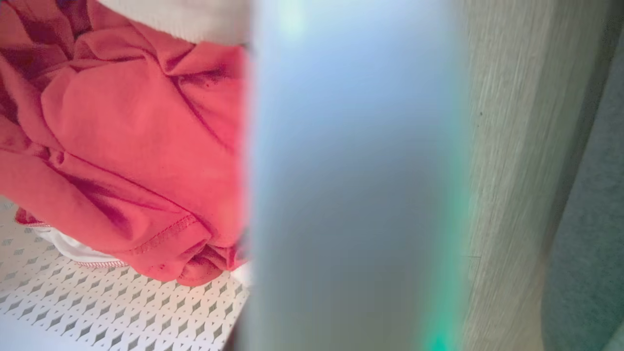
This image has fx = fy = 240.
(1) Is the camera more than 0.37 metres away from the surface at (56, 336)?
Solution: Nope
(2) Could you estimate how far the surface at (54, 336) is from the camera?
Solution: 0.16 metres
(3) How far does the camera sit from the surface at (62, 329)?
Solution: 0.17 metres
